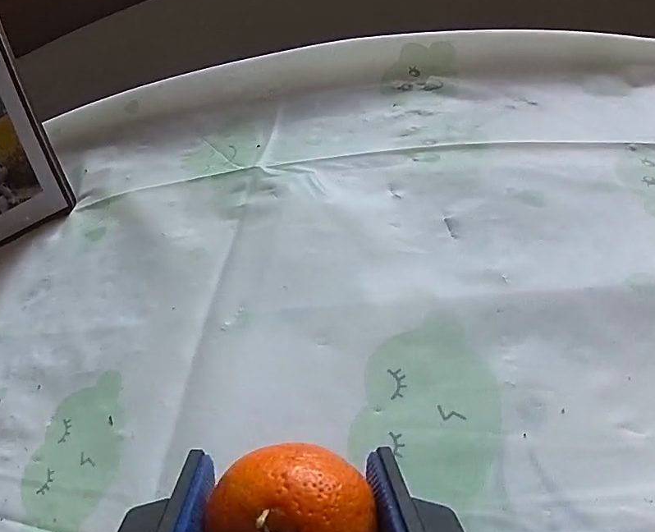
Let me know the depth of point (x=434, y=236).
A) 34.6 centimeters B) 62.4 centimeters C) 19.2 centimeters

C

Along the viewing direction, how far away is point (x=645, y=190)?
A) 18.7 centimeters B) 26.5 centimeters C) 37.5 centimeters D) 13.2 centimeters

A

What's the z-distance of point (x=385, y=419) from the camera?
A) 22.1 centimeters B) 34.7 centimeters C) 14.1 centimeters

C

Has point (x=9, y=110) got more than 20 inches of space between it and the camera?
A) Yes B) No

B

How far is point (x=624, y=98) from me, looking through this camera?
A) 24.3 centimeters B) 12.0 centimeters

A

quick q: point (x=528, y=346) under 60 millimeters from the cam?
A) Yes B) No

B

